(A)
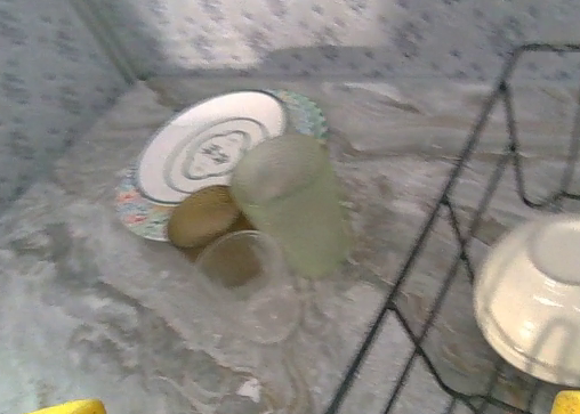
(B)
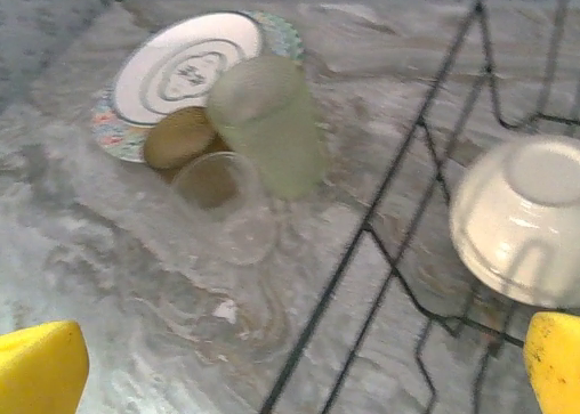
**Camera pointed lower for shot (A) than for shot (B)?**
No

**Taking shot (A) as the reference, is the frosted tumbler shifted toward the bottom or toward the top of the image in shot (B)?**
Toward the top

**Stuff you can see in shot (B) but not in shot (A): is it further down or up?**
Down

